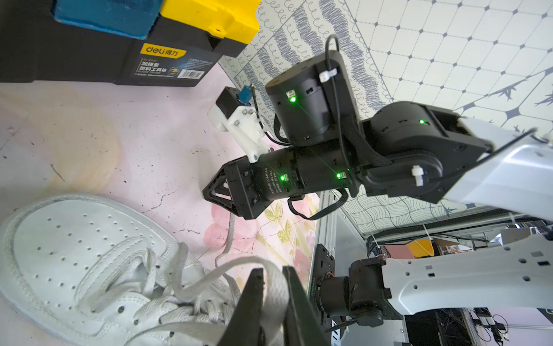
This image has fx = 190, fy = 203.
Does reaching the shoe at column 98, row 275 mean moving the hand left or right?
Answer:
left
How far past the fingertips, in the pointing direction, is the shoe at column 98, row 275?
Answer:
2.8 centimetres
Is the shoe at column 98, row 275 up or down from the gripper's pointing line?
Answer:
down
